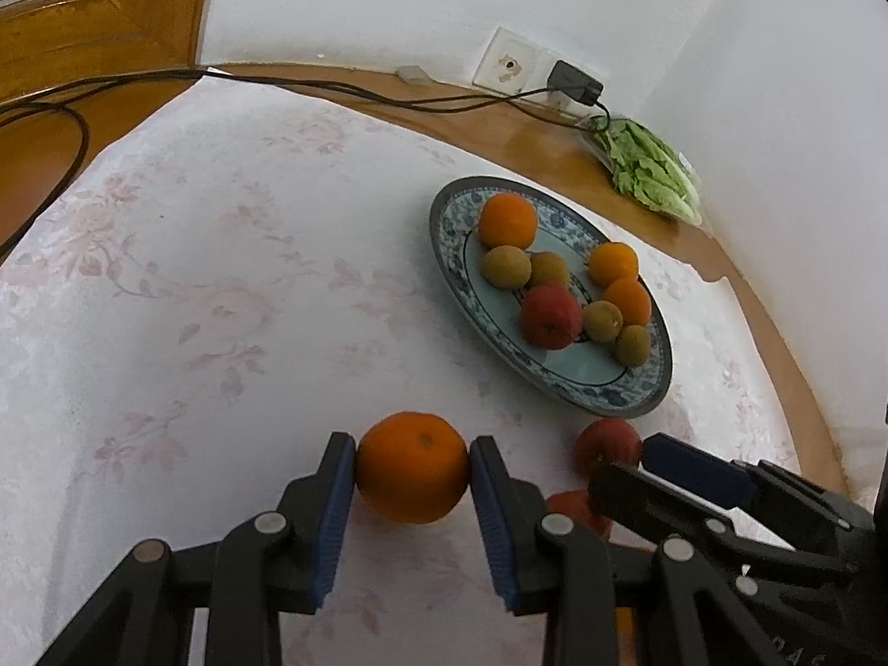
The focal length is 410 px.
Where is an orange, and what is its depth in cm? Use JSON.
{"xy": [412, 467], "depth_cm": 11.1}
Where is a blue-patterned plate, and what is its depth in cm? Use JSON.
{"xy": [583, 373], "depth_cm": 20.2}
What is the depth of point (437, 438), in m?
0.117
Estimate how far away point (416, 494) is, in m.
0.110
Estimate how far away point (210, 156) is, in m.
0.201
